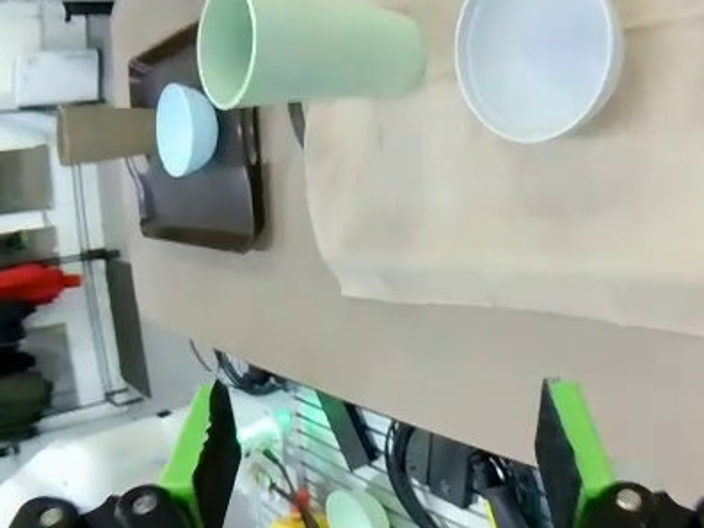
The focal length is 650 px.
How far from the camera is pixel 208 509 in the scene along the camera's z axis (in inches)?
4.56

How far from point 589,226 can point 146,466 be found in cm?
79.6

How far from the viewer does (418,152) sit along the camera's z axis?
0.510m

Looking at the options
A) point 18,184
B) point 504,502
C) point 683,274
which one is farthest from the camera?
point 18,184

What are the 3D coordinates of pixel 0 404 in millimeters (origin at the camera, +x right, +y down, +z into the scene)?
(-2215, 901, 3613)

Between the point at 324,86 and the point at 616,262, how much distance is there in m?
0.231

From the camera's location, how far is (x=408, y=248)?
20.46 inches

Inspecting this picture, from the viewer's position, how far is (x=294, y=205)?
0.682 m

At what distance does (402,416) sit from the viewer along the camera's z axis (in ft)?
1.943

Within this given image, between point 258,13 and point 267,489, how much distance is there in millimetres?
863

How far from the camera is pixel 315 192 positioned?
0.597 m

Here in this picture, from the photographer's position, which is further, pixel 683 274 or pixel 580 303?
pixel 580 303

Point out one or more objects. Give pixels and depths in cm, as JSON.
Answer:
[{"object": "mat", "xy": [548, 223], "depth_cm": 41.1}]

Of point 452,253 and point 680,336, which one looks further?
point 452,253

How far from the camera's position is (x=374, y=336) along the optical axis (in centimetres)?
60.9

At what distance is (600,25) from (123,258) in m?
4.102

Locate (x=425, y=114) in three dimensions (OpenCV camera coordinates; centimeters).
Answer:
(5.8, -11.7, 49.7)

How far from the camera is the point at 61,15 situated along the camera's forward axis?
372.5cm
